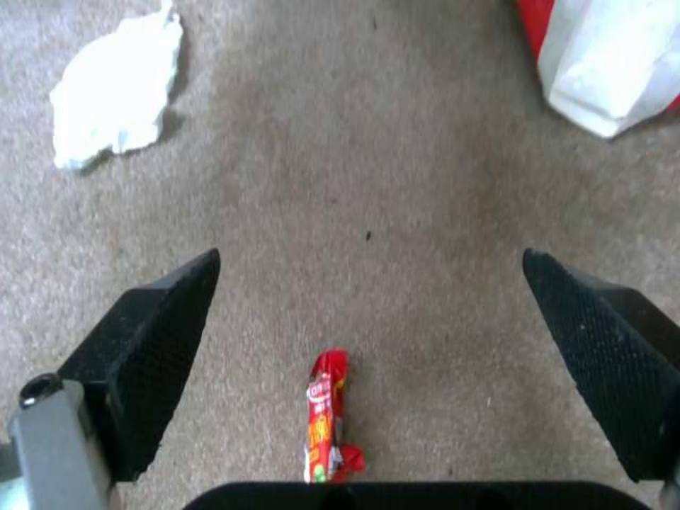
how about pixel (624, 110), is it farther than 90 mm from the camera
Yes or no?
yes
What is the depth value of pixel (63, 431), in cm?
6.2 cm
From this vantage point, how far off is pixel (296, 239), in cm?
25.6 cm
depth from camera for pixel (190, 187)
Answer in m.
0.280 m
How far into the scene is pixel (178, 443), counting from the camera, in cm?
23.4 cm
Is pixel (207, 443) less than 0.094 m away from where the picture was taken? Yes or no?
no
